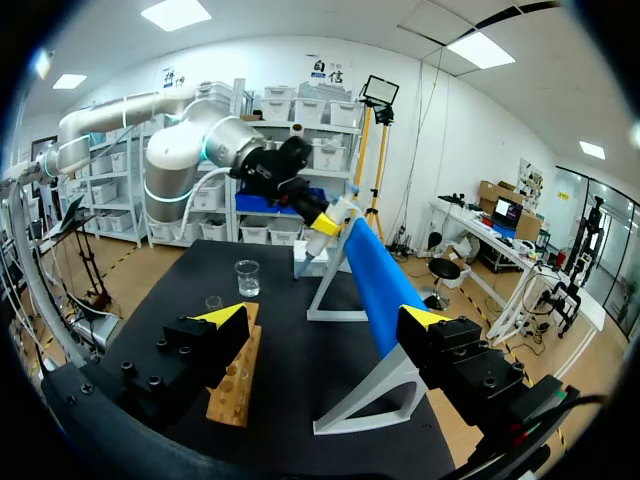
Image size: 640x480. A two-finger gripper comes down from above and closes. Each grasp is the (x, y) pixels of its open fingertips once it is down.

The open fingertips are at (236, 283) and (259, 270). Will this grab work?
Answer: Yes

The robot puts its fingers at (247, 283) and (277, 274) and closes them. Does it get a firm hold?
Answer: No

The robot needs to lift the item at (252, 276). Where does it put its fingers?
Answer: [[232, 276], [263, 274]]

